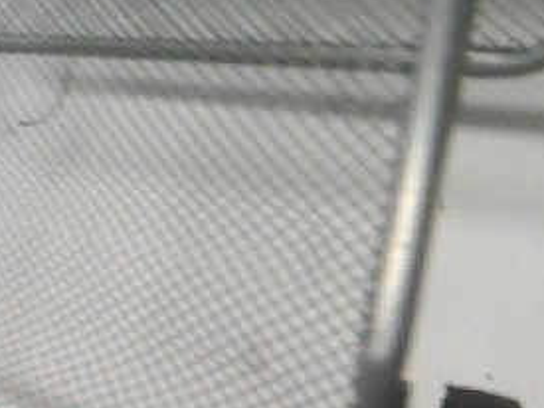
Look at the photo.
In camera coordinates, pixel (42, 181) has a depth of 14 in.
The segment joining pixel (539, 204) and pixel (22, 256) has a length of 8 in.
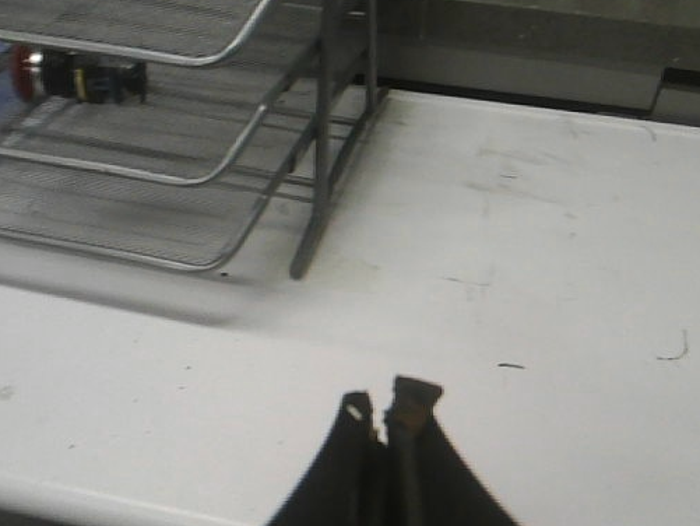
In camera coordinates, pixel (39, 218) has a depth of 20 in.
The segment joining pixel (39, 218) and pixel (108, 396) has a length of 7 in.
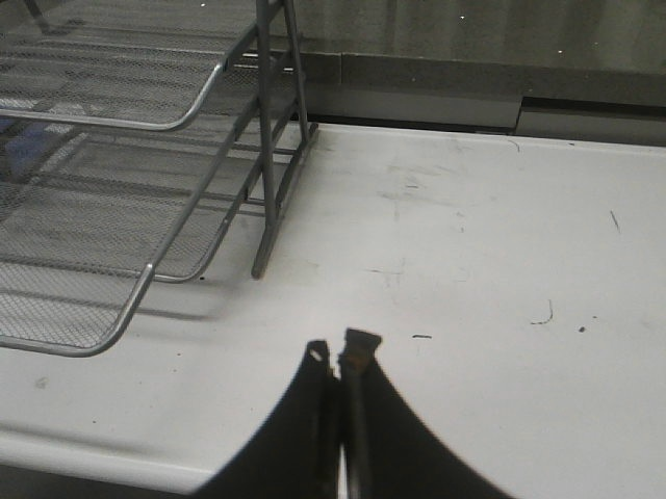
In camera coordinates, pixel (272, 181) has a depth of 19 in.
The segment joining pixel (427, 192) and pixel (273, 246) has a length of 7 in.
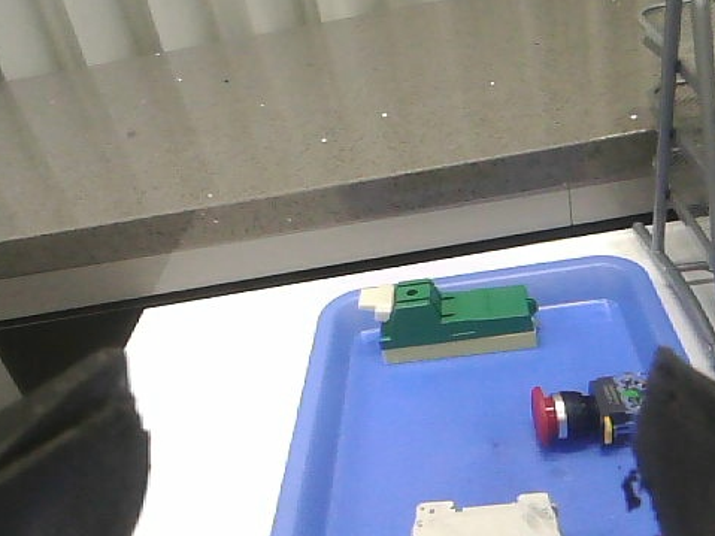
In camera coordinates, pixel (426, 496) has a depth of 18 in.
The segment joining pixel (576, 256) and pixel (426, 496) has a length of 11 in.
